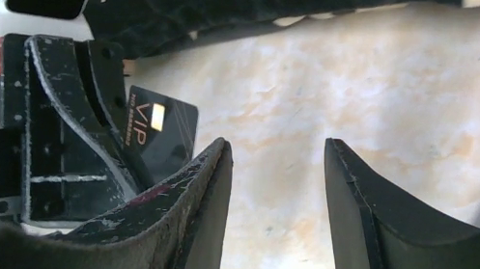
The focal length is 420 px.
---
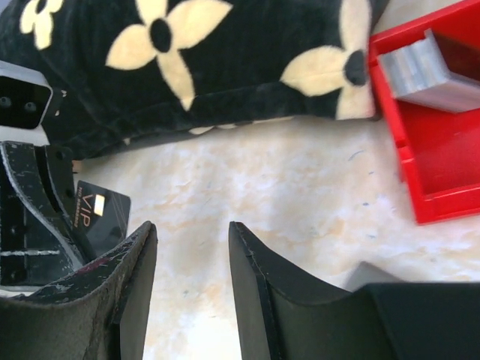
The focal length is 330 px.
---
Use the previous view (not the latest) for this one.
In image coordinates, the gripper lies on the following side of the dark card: right.
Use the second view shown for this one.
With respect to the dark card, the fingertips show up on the right side of the frame.
